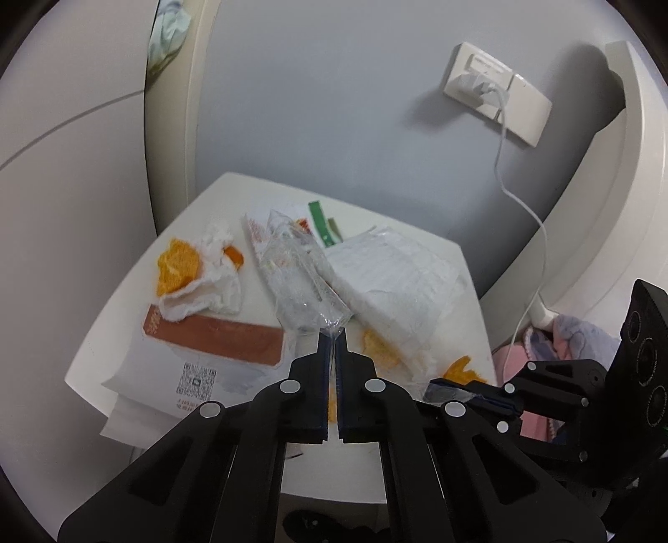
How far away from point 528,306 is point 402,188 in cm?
26.2

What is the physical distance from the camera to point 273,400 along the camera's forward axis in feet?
0.235

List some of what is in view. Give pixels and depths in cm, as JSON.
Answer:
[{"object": "small white table", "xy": [125, 326], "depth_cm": 15.3}]

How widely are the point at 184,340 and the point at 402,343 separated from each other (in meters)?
0.163

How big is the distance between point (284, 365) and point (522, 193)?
433 millimetres

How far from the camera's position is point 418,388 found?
17.7 cm

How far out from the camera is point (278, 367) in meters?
0.172

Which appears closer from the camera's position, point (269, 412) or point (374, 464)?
point (269, 412)

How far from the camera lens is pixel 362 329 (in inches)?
8.47

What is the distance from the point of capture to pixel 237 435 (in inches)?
2.51

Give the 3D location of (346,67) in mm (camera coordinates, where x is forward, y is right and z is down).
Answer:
(252, 19, -260)

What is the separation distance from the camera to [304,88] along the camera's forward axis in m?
0.277

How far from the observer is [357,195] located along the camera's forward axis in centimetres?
38.6

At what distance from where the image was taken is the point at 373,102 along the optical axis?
28.3 cm

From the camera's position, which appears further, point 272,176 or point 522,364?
point 272,176

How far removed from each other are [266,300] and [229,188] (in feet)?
0.627

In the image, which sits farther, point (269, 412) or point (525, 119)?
point (525, 119)

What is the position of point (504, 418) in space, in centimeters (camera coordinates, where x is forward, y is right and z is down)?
(9.6, 9.1, 7.7)
